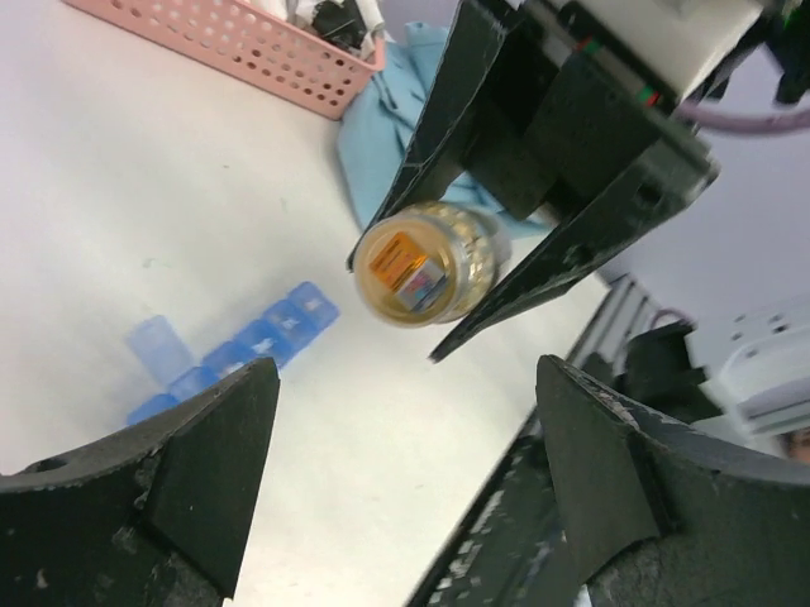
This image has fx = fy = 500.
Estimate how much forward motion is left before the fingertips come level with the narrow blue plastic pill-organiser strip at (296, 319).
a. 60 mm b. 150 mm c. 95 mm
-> b
